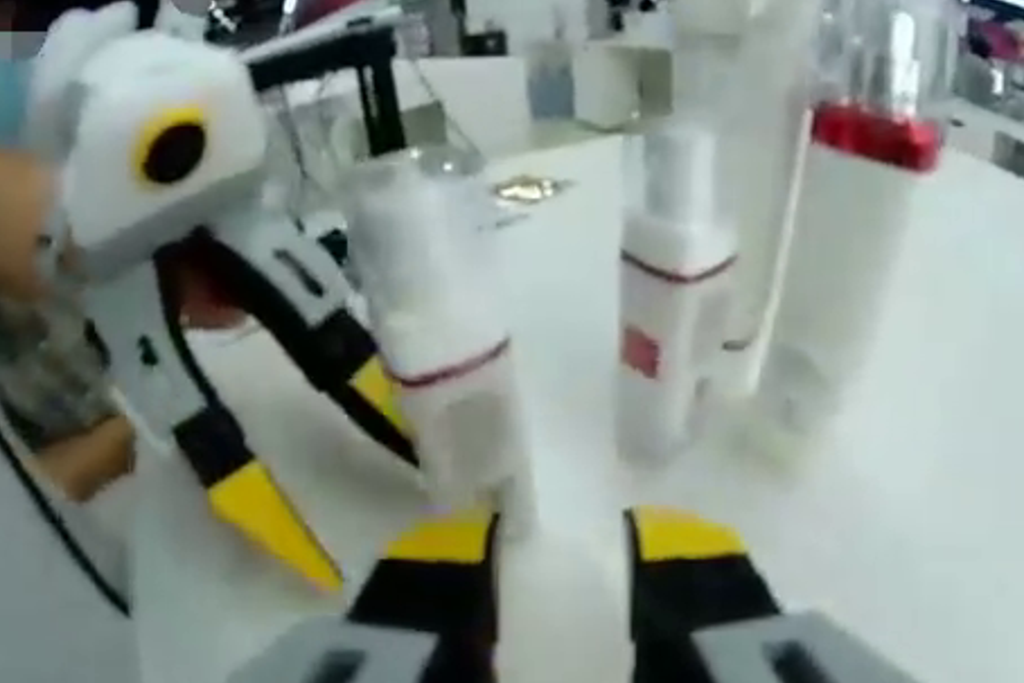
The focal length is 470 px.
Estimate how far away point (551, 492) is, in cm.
16.2
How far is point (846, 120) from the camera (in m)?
0.098
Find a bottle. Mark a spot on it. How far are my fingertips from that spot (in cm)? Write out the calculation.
Where the fingertips would meet: pixel (603, 496), depth ≈ 12.8 cm
Bottle: pixel (677, 267), depth ≈ 12.1 cm
Ahead = object depth - fingertip depth = 12.1 - 12.8 = -0.7 cm
Right of the fingertips ≈ 1.8 cm
Down from the fingertips ≈ -6.5 cm
Distance = sqrt(ahead^2 + right^2 + down^2) = sqrt((-0.7)^2 + 1.8^2 + (-6.5)^2) = 6.8 cm
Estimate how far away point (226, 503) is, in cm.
10.2
